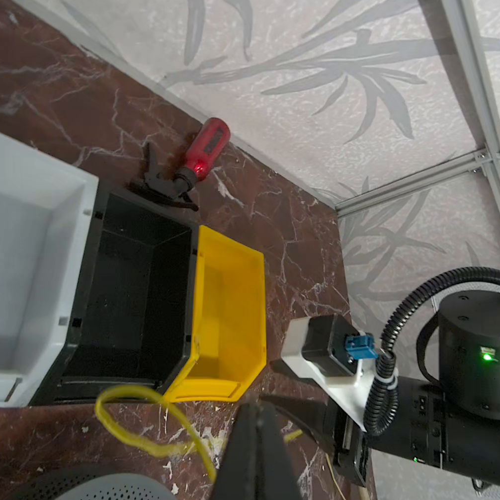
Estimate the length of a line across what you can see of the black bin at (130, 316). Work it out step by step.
Actual size ~ 11.8 cm
Edges: (75, 296), (191, 332)
Size in the image = sqrt((191 - 75)**2 + (332 - 296)**2) = 121 px
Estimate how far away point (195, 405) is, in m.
0.419
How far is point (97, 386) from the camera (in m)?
0.300
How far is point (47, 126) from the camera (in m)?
0.368
